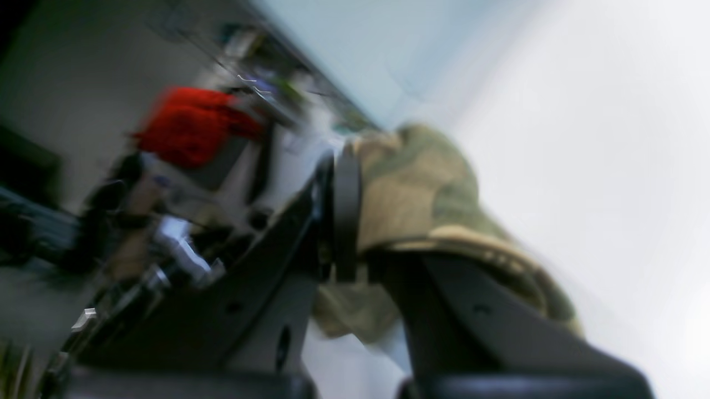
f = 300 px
How far are the spot at pixel (71, 70) and the table at (582, 138) from each other (centimeters)? Roughly is fine. Answer in JSON.
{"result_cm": 293}
Give me the depth of the table at (582, 138). Report lengths in centimeters. Roughly is fine. Answer in JSON.
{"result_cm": 37}
The spot at pixel (417, 238) from the spot at pixel (281, 22), distance (centimeters)? Roughly is fine. Answer in JSON.
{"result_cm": 53}
